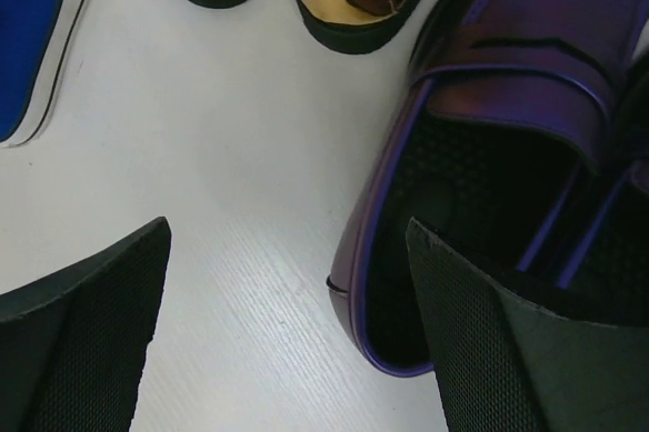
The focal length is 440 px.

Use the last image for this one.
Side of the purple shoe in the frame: right.
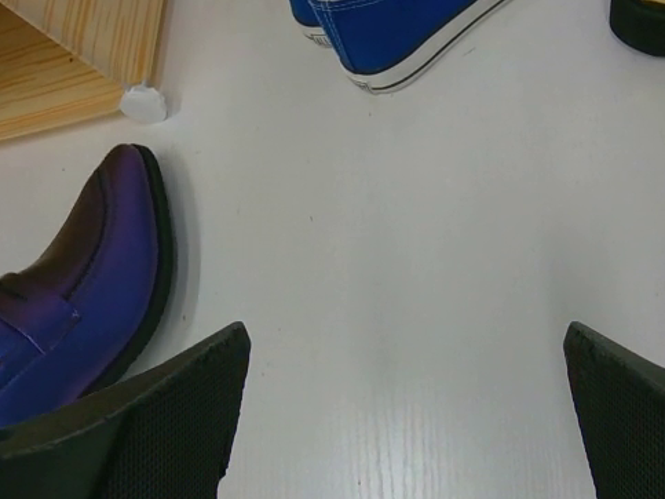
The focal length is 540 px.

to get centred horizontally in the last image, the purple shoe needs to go right.
